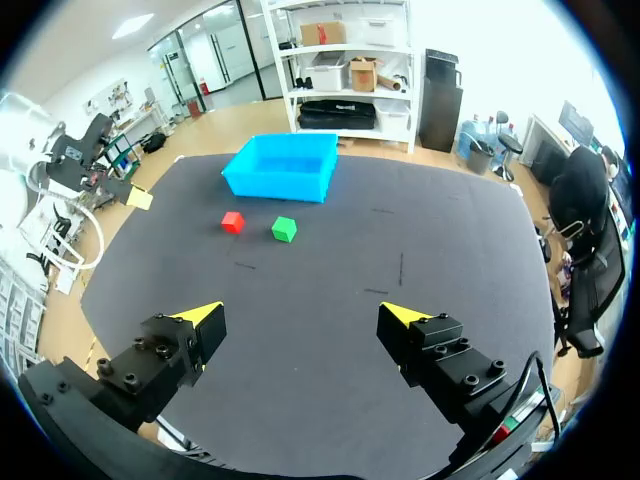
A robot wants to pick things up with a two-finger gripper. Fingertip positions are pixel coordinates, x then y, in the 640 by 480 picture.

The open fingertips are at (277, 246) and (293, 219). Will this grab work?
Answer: Yes

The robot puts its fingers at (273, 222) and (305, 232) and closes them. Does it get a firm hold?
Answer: Yes

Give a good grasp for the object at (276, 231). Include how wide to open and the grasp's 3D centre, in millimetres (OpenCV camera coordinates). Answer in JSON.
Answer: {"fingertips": [[276, 247], [294, 218]], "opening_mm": 70, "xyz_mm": [-42, -2, 380]}

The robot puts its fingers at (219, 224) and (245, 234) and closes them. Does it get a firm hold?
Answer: Yes

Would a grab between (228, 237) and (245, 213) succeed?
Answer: Yes

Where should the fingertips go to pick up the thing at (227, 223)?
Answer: [[220, 228], [249, 222]]

